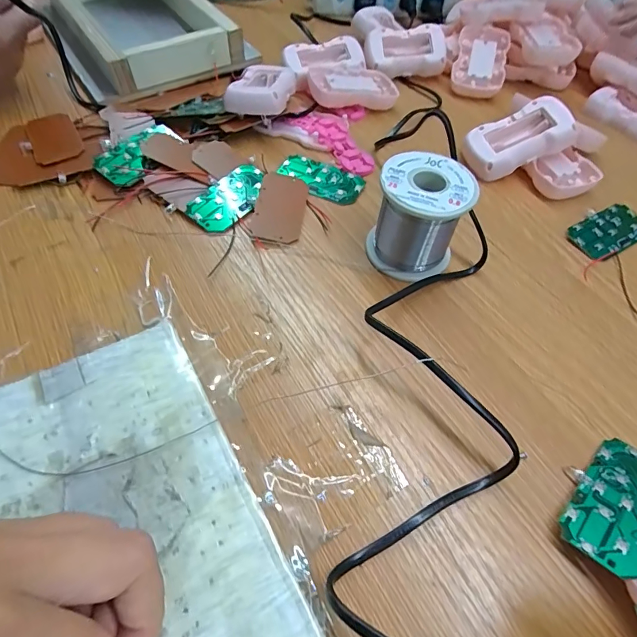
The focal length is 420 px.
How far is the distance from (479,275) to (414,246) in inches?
2.27

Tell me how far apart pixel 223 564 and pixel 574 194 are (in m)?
0.39

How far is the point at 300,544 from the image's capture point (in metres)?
0.20

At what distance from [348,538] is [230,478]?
6.6cm

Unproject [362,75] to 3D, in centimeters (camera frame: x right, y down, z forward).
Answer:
(4.6, -25.6, 44.3)

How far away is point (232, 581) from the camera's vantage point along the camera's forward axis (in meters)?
0.19

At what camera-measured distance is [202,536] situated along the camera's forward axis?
0.20m

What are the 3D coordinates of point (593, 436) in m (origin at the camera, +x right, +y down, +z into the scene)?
(0.159, 0.068, 0.243)

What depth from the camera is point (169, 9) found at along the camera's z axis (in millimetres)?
515

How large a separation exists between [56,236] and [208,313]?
0.14 metres

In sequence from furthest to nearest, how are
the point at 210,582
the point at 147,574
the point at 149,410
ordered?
the point at 149,410 → the point at 210,582 → the point at 147,574

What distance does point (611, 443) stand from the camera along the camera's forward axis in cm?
23.8

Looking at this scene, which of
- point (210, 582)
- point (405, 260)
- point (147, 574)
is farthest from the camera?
point (405, 260)

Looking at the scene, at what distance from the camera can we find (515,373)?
0.866ft

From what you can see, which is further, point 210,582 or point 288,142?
point 288,142

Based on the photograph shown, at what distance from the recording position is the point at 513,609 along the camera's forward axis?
193 mm

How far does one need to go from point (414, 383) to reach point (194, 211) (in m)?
0.21

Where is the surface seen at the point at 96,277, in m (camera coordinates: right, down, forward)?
(-0.153, -0.028, 0.290)

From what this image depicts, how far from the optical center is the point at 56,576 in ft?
0.42

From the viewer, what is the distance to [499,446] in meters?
0.24

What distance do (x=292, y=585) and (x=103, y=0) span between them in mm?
679

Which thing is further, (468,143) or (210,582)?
(468,143)

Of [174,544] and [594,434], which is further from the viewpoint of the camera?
[594,434]
